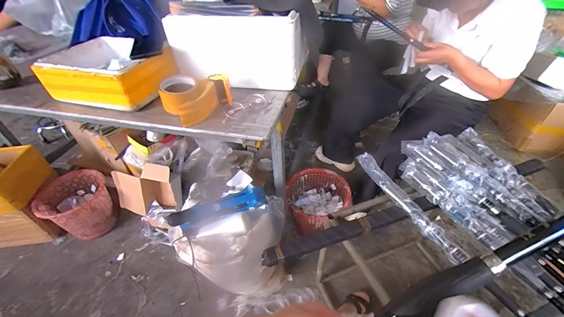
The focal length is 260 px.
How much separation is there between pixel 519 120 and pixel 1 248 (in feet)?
9.261

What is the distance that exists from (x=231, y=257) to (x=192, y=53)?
1.939 feet

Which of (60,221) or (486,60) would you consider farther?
(60,221)

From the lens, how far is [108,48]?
2.466 ft

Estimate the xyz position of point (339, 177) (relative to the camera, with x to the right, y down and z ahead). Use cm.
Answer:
(25.9, 8.5, 116.9)

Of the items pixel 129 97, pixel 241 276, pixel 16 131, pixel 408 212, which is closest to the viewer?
pixel 129 97

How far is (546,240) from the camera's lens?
20.2 centimetres

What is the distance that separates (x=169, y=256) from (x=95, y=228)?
38.4 centimetres

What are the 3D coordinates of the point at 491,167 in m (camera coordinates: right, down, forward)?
(0.652, 0.028, 0.803)

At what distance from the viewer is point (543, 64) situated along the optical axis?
4.858 feet

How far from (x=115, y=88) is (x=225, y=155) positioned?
2.325 ft

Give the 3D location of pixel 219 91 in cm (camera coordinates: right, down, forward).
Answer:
(-15.0, -16.0, 61.7)

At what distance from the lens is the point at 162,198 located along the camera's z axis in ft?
3.929

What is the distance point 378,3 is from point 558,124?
1167 mm

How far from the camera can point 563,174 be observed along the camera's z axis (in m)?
1.468

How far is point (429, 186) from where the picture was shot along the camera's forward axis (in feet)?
2.478

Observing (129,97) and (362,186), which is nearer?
(129,97)

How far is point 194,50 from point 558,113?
183.2 cm

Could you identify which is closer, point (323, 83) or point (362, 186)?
point (362, 186)

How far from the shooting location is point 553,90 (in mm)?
1468

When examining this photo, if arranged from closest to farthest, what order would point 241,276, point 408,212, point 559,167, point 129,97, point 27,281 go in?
point 129,97 < point 408,212 < point 241,276 < point 27,281 < point 559,167

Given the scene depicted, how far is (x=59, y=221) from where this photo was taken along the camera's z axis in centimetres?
109.9

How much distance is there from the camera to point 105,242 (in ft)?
4.059
